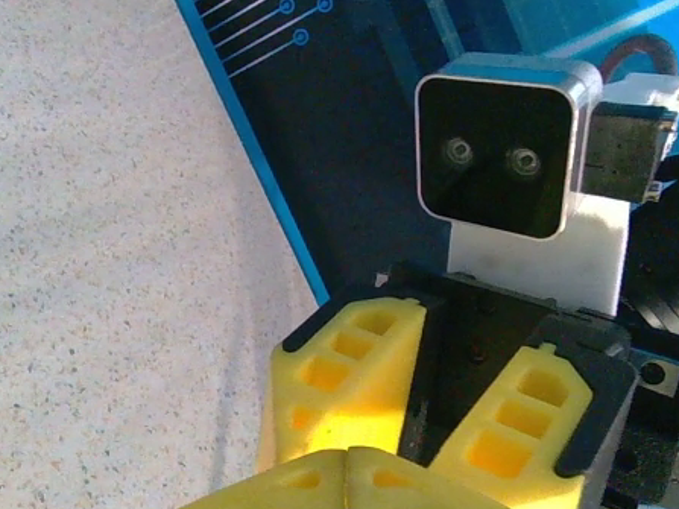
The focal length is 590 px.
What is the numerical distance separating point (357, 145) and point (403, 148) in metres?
0.052

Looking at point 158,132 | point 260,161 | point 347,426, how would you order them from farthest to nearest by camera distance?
point 260,161, point 158,132, point 347,426

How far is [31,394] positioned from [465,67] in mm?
256

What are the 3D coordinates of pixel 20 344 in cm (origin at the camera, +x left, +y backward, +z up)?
(16.0, -29.3, -4.5)

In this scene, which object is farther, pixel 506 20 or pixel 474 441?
pixel 506 20

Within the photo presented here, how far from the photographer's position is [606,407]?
12.1cm

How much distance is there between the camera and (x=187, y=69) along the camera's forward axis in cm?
57.9

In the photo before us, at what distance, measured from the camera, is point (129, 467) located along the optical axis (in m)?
0.326

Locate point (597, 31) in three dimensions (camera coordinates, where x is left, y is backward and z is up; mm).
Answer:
(-250, -573, 216)

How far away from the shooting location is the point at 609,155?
0.144m

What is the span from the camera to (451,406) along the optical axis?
177mm

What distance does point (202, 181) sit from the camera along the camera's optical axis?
1.714 feet

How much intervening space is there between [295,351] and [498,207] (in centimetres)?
6.8

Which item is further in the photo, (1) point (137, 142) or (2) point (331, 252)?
(2) point (331, 252)

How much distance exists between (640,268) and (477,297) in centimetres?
7.8

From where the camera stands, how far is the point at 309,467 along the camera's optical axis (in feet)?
0.267

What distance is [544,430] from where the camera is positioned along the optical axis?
119mm

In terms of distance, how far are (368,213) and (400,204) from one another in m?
0.038

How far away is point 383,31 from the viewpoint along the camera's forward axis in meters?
0.631

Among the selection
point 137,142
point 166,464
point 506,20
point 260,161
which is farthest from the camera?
point 260,161

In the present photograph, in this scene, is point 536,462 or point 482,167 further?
point 482,167

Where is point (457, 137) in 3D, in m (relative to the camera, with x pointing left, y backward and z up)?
(-0.032, -0.159, 0.031)

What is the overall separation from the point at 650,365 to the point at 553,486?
0.069 metres
